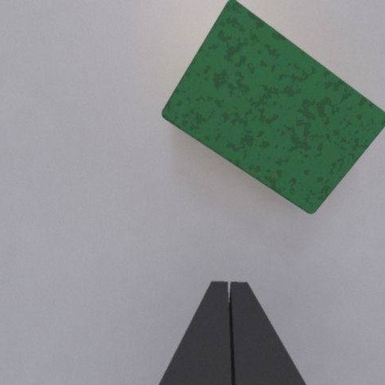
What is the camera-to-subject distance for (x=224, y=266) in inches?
8.86

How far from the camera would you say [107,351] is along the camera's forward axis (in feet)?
0.83

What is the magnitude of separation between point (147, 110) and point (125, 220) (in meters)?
0.07

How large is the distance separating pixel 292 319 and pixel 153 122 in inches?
6.49

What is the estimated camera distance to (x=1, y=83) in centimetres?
19.9

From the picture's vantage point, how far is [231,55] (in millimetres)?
149

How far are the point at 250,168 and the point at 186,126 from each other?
3.7 cm

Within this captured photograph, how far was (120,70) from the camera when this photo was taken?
19.2cm

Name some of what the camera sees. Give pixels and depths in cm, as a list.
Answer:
- sponge (273, 109): 15.5 cm

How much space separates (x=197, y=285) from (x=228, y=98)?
5.19 inches

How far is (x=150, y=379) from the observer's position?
25.8 cm

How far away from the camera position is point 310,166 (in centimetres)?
16.1

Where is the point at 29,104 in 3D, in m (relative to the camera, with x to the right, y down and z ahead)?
(-0.094, -0.051, 0.201)

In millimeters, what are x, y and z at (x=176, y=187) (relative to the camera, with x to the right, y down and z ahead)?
(-10, -3, 210)

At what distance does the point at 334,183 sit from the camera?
0.536 feet
